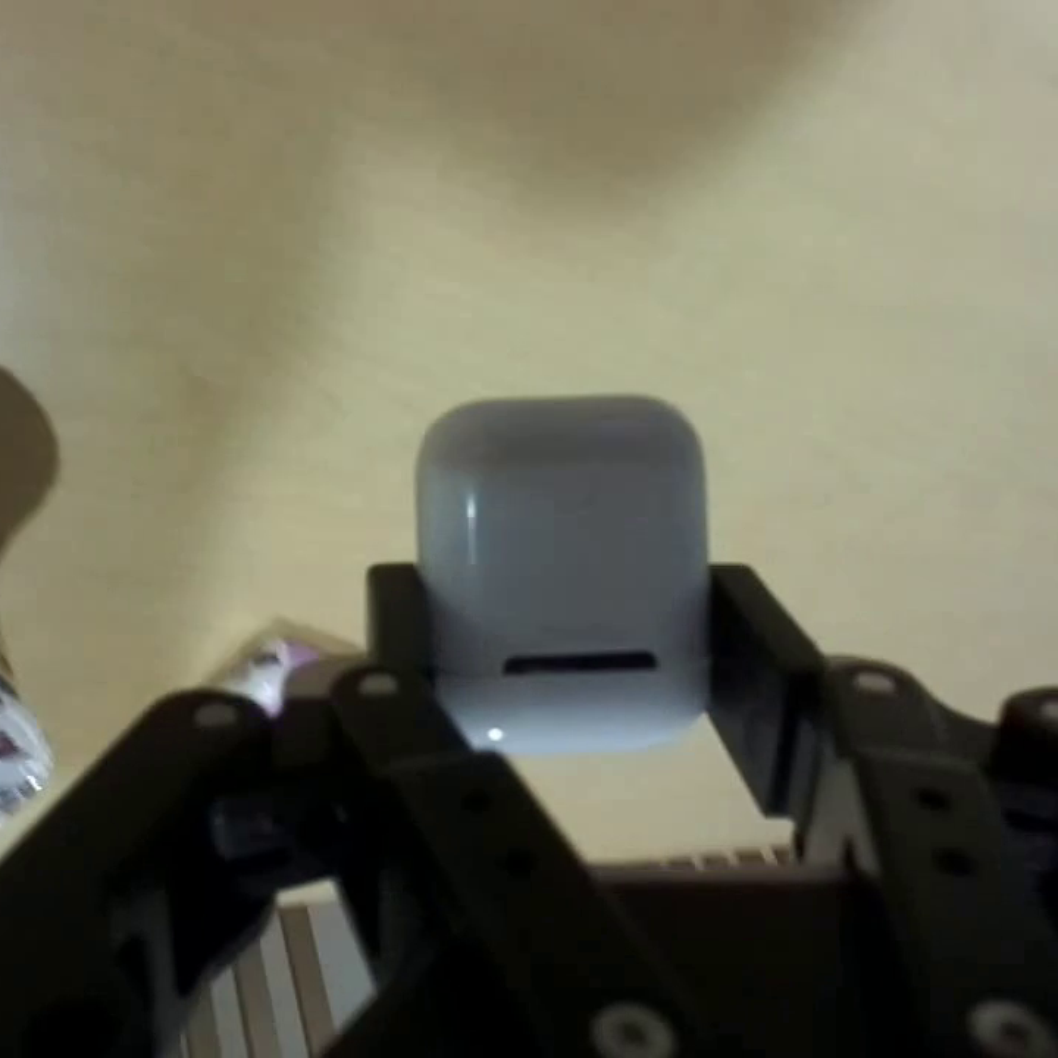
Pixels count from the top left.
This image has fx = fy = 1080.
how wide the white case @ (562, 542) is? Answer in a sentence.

The physical width of the white case @ (562, 542) comes out to 42 mm.

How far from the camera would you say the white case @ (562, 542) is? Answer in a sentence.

The estimated depth of the white case @ (562, 542) from the camera is 155 mm.

